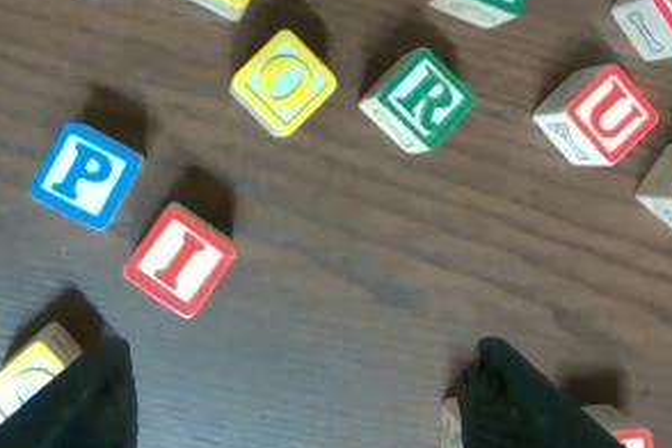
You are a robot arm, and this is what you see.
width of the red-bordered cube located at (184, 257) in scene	3 cm
